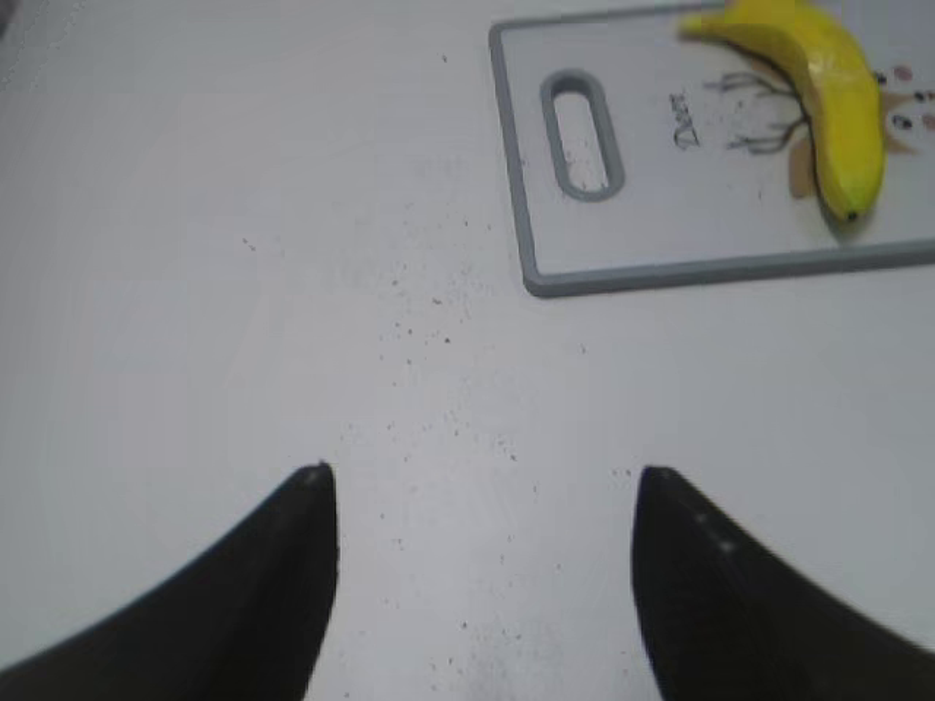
range to the banana at (791, 32) (mm): 436
Cam-frame fingertip up/down to face the banana at (791, 32): up
the banana at (791, 32) left-right relation to gripper: right
